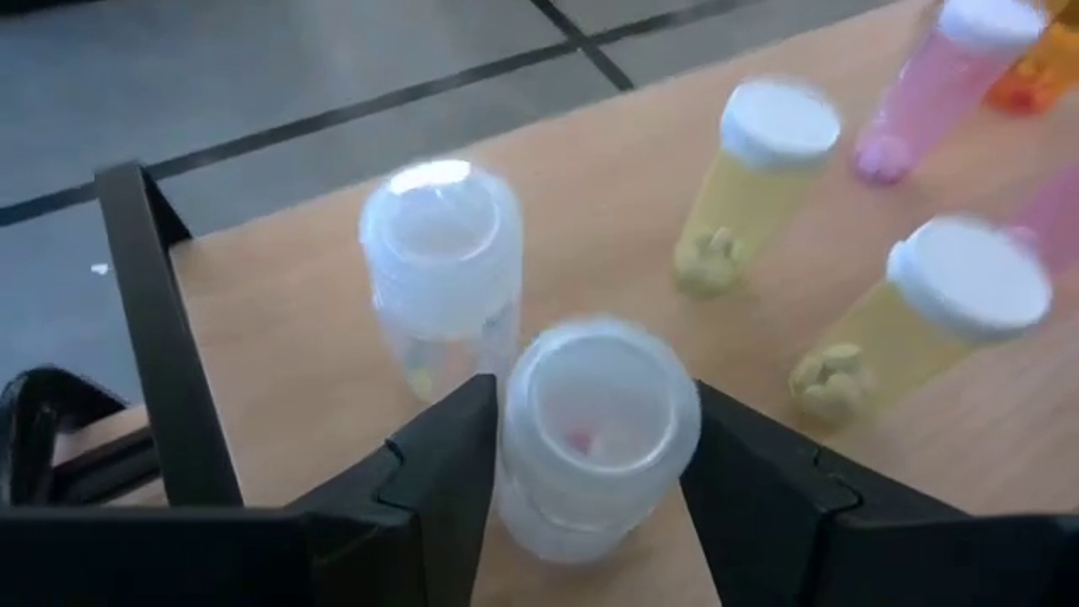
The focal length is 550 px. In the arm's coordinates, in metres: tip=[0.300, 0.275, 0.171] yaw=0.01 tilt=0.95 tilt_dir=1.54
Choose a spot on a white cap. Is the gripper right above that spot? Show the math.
White cap: at (968, 277)
Spot straight below the gripper: (594, 403)
Gap right in the picture: about 0.074 m
Gap up in the picture: about 0.020 m
Picture right, in the arm's axes = (cos(yaw), sin(yaw)) = (cos(0.01), sin(0.01)) = (1.000, 0.010)
Picture up, in the arm's axes = (-sin(yaw), cos(yaw)) = (-0.010, 1.000)
Move = gap right * picture right + gap up * picture up = 0.074 * (1.000, 0.010) + 0.020 * (-0.010, 1.000) = (0.074, 0.021) m
Target = tip + move = (0.300, 0.275) + (0.074, 0.021) = (0.374, 0.296) m
Length of the move = sqrt(0.074^2 + 0.021^2) = 0.077 m
Lined up (within 0.02 m)? 0.077 >= 0.02, so no
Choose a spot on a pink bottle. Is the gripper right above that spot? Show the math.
Pink bottle: at (983, 32)
Spot straight below the gripper: (594, 403)
Gap right in the picture: about 0.120 m
Gap up in the picture: about 0.113 m
Picture right, in the arm's axes = (cos(yaw), sin(yaw)) = (cos(0.01), sin(0.01)) = (1.000, 0.010)
Picture up, in the arm's axes = (-sin(yaw), cos(yaw)) = (-0.010, 1.000)
Move = gap right * picture right + gap up * picture up = 0.120 * (1.000, 0.010) + 0.113 * (-0.010, 1.000) = (0.119, 0.114) m
Target = tip + move = (0.300, 0.275) + (0.119, 0.114) = (0.419, 0.389) m
Length of the move = sqrt(0.119^2 + 0.114^2) = 0.165 m
Lined up (within 0.02 m)? 0.165 >= 0.02, so no
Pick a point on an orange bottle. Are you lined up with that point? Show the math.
Orange bottle: at (1039, 78)
Spot straight below the gripper: (594, 403)
Gap right in the picture: about 0.201 m
Gap up in the picture: about 0.164 m
Picture right, in the arm's axes = (cos(yaw), sin(yaw)) = (cos(0.01), sin(0.01)) = (1.000, 0.010)
Picture up, in the arm's axes = (-sin(yaw), cos(yaw)) = (-0.010, 1.000)
Move = gap right * picture right + gap up * picture up = 0.201 * (1.000, 0.010) + 0.164 * (-0.010, 1.000) = (0.199, 0.166) m
Target = tip + move = (0.300, 0.275) + (0.199, 0.166) = (0.499, 0.441) m
Length of the move = sqrt(0.199^2 + 0.166^2) = 0.259 m
Lined up (within 0.02 m)? 0.259 >= 0.02, so no
